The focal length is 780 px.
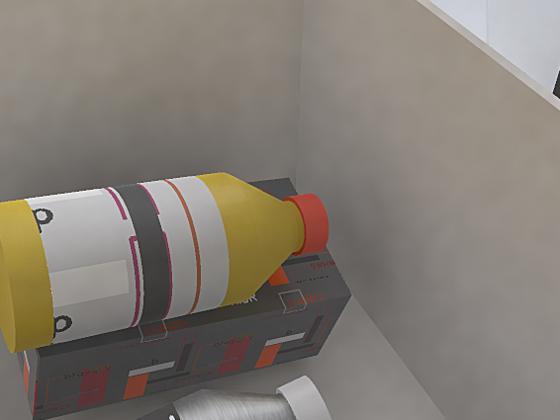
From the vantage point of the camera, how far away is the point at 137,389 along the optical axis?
0.401 metres

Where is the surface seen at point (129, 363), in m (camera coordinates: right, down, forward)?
(-0.073, 0.074, 0.376)

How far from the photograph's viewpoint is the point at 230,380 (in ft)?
1.490

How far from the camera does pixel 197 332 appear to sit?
0.379 metres

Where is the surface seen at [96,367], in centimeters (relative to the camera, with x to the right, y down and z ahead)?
(-8.7, 7.4, 36.6)

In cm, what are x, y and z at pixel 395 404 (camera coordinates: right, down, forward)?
(6.6, 11.2, 44.4)

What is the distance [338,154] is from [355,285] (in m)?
0.089

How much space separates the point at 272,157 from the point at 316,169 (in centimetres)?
3.2

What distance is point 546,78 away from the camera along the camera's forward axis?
2318 millimetres

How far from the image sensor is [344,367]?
0.463m

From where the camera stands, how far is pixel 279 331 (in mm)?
413

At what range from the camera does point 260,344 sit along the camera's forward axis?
1.366ft

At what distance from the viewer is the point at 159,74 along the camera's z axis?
1.428 feet

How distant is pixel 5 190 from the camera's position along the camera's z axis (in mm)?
436
